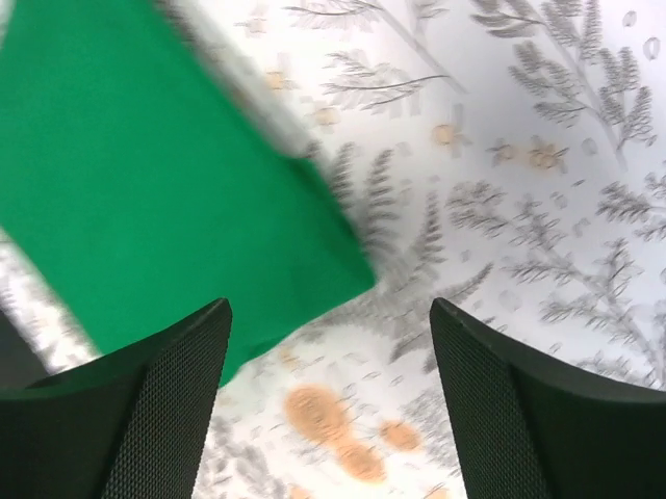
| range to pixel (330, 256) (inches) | 8.4 |
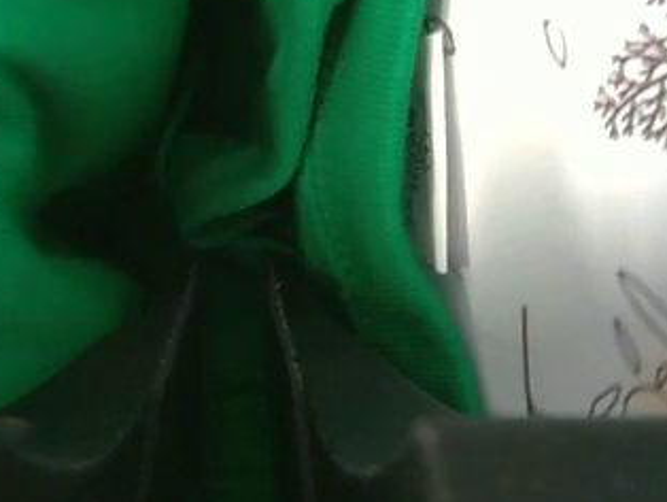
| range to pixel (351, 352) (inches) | 4.0 |
